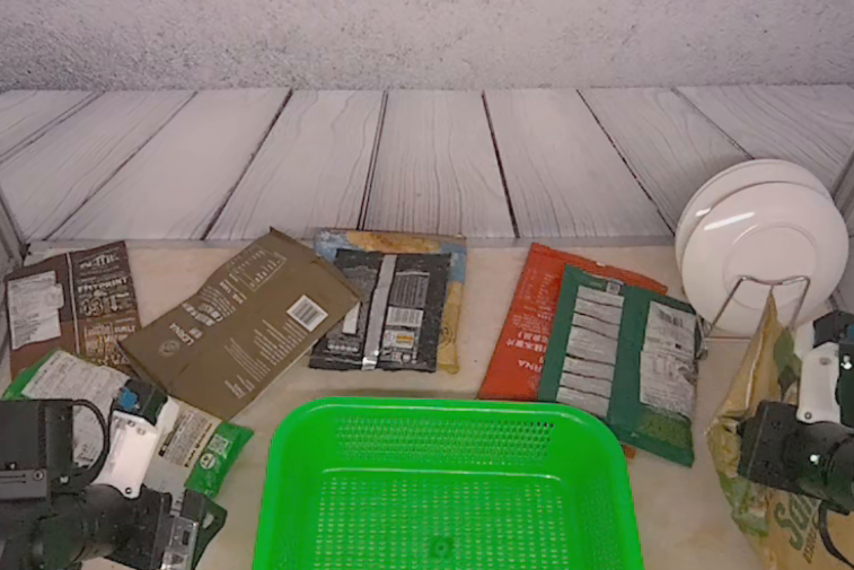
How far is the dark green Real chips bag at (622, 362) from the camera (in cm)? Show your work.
Opposite edges: (549, 341), (696, 383)
True span ≈ 18.8 cm
Span in the image = √((696 − 549)² + (383 − 341)²) = 153 px
Focal length ≈ 850 px
Depth = focal length × true span / span in the image = 850 × 18.8 / 153 = 104.4 cm
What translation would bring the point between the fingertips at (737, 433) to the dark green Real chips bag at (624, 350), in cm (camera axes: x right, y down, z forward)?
-0.5, -5.8, 32.3
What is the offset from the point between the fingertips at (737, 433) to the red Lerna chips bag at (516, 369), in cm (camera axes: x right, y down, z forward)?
-14.4, -3.4, 31.6
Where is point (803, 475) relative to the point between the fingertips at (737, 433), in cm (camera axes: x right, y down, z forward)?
-0.7, 1.1, -13.0
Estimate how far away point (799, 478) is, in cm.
63.6
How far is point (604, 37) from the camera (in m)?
1.03
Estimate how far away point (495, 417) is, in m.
0.94
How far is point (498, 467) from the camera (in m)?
0.97
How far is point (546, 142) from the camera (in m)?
1.13
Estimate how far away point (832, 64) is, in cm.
105.5
